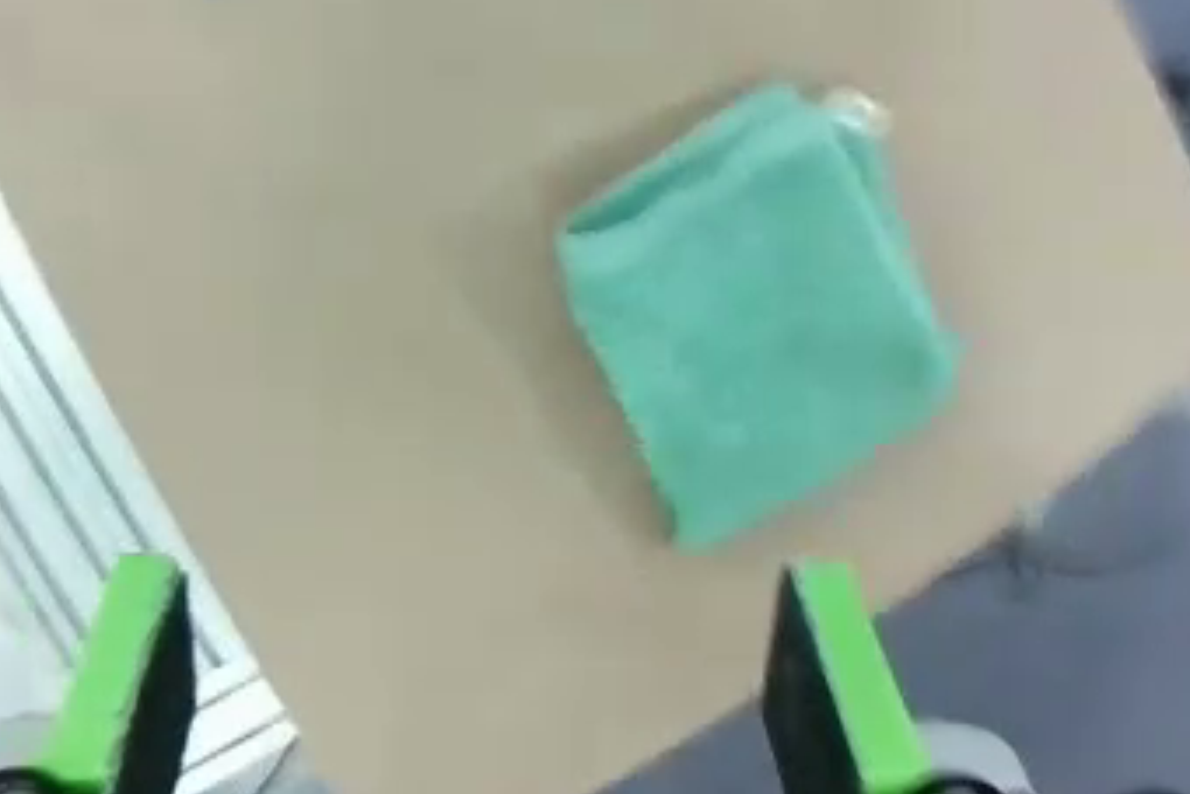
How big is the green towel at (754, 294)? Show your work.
Physical span ≈ 18.5 cm
Edge pixels: (685, 139), (837, 477)
Apparent span = √((837 − 685)² + (477 − 139)²) = 371 px
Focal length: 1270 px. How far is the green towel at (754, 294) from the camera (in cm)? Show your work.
Distance from the camera = focal length × physical span / apparent span = 1270 × 18.5 / 371 = 63.3 cm
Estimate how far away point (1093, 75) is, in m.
0.677
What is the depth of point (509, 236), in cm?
60.6
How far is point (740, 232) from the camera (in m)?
0.597
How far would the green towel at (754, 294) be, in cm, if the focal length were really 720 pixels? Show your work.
Distance from the camera = focal length × physical span / apparent span = 720 × 18.5 / 371 = 35.9 cm
